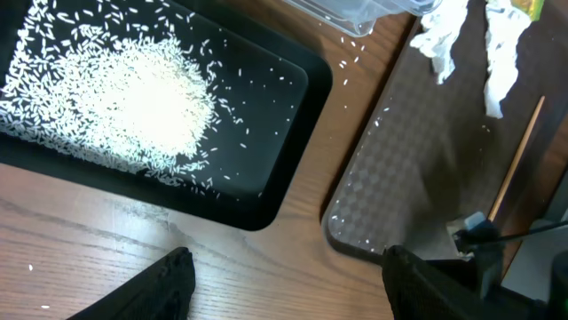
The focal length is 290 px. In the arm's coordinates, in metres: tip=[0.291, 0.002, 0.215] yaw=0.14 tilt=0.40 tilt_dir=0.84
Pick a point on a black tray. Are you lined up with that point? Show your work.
Black tray: at (264, 163)
Where the gripper would land: (220, 151)
Offset right in the picture ≈ 0.047 m
Offset up in the picture ≈ -0.015 m
Picture right, in the arm's axes = (cos(yaw), sin(yaw)) = (cos(0.14), sin(0.14)) = (0.990, 0.140)
Picture up, in the arm's axes = (-sin(yaw), cos(yaw)) = (-0.140, 0.990)
Move = offset right × picture right + offset up × picture up = 0.047 × (0.990, 0.140) + (-0.015) × (-0.140, 0.990) = (0.049, -0.008) m
Goal = tip + move = (0.291, 0.002) + (0.049, -0.008) = (0.340, -0.006) m
Length of the move = √(0.049² + (-0.008)²) = 0.050 m
Lined up (within 0.02 m)? 0.050 ≥ 0.02, so no
